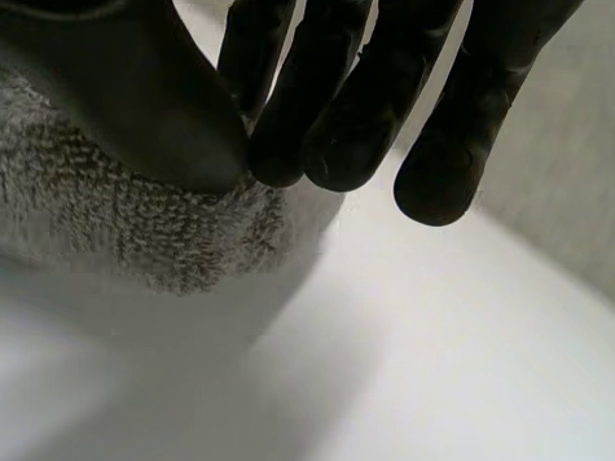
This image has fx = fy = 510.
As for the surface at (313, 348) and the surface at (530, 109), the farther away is the surface at (530, 109).
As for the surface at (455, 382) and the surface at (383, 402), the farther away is the surface at (455, 382).
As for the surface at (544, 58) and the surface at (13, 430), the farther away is the surface at (544, 58).
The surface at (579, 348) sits 405 mm from the camera.
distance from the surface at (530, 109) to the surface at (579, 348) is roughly 307 mm
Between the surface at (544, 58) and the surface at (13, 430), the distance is 617 mm.
